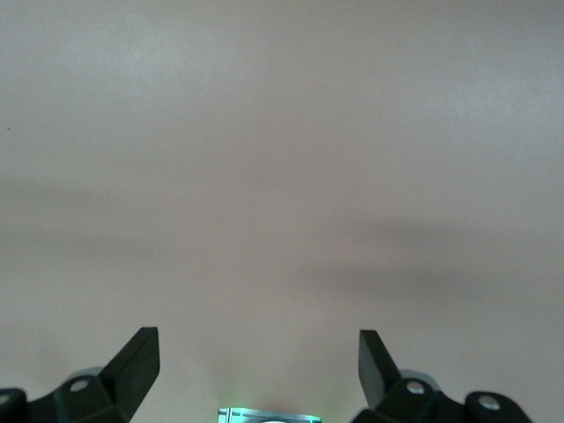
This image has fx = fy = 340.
Q: Identify the one closer to the camera: pixel column 285, row 129 or pixel column 142, row 344.
A: Pixel column 142, row 344.
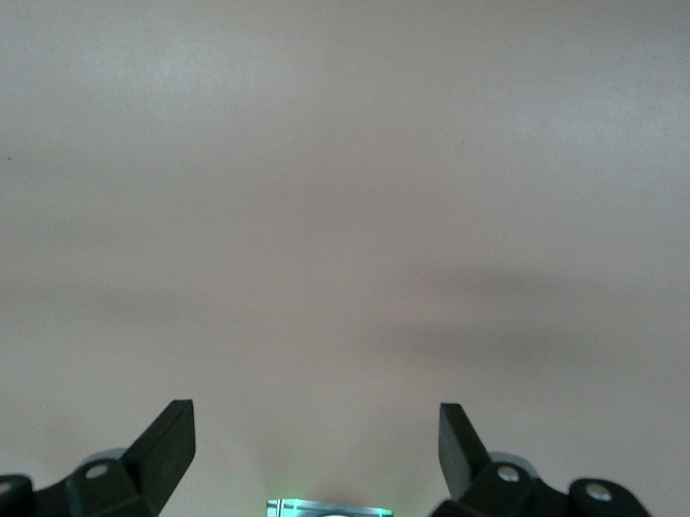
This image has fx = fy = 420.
Q: Identify the one closer to the camera: pixel column 463, row 67 or pixel column 163, row 294.
A: Pixel column 463, row 67.
